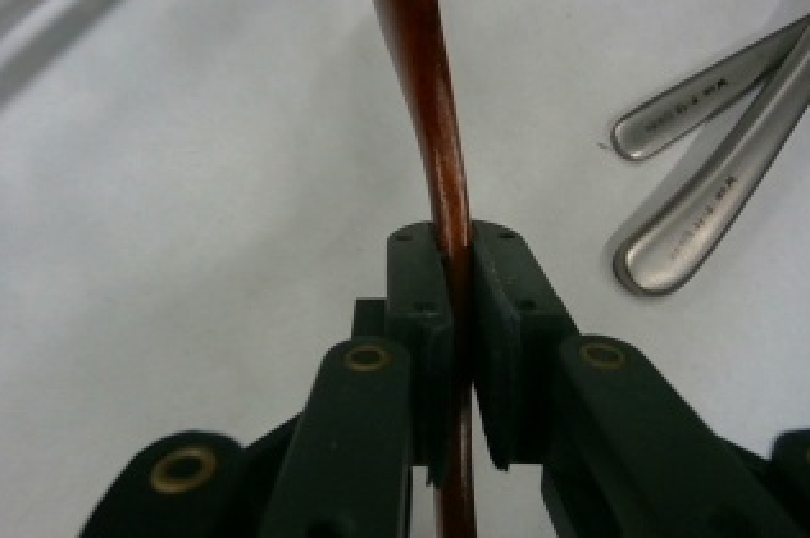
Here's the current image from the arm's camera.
depth of the thin handle at (x=683, y=108)
(a) 15.3 centimetres
(b) 7.2 centimetres
a
How wide is the thin handle at (x=683, y=108) from the gripper's point of view?
1.2 centimetres
